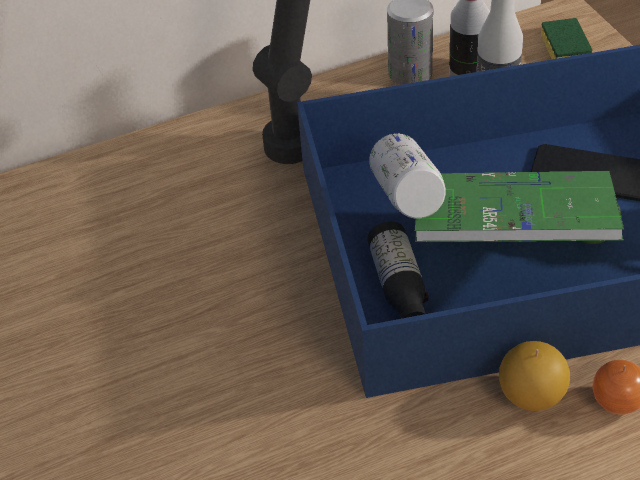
How far from the camera would you say the jar near (407,176) is?
=> 4.4 feet
Find the depth of the bottle near (397,269).
=> 4.5 feet
What is the distance between the camera and the sponge near (564,38)?
=> 5.7 feet
I want the one farther from the camera, the can near (410,40) or the spot at (489,362).
=> the can near (410,40)
